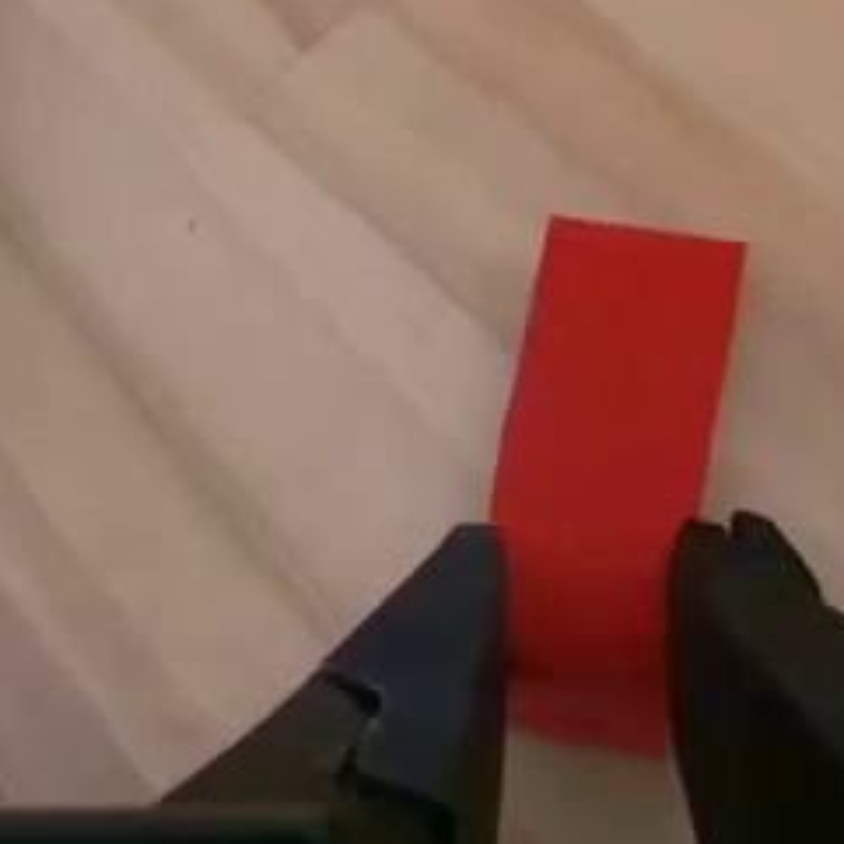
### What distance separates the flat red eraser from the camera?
10.8 cm.

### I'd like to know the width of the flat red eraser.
2.0 cm.

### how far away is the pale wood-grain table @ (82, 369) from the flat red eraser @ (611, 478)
5.9 cm.

